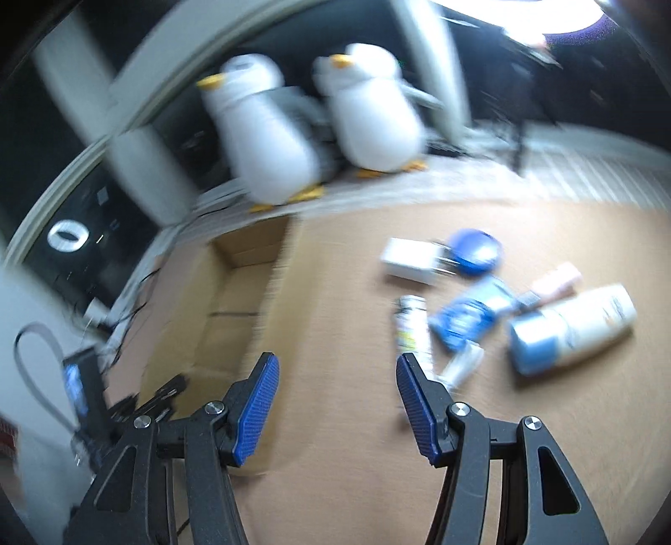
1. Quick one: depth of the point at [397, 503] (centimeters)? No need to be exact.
Roughly 14 cm from the viewpoint.
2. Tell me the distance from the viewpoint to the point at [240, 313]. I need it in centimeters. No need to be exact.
31 cm, roughly.
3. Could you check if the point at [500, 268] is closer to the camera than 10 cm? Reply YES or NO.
NO
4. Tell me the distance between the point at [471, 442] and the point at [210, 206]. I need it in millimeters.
About 714 mm.
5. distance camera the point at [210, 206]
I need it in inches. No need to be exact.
24 in, roughly.
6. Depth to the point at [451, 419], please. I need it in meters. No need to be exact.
It's 0.07 m away.
